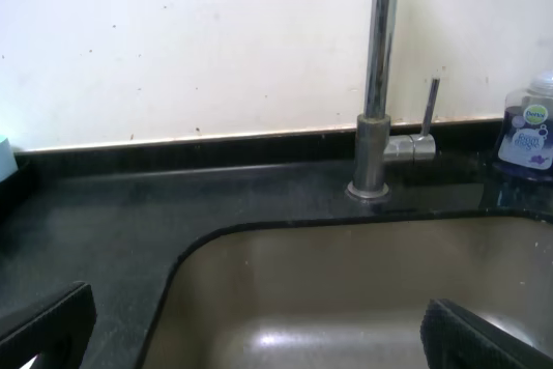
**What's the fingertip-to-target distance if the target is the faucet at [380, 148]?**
Around 32.9 centimeters, I'd say.

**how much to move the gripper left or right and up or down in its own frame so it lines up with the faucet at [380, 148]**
Move the gripper 13.3 centimeters right and 6.5 centimeters down.

